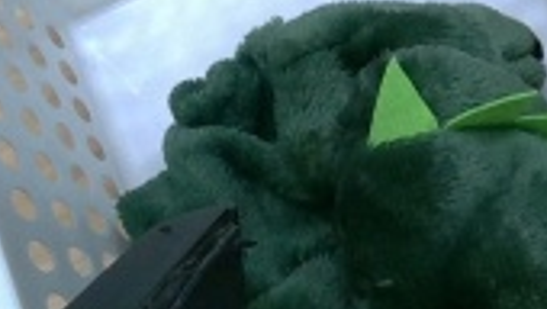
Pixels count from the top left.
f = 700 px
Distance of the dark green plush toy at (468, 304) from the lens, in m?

0.13 m

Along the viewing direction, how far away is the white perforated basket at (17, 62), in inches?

9 in

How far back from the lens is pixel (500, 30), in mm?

187 mm

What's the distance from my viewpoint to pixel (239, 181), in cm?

20 cm

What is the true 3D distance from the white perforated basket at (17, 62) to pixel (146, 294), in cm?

16 cm

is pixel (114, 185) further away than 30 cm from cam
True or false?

False

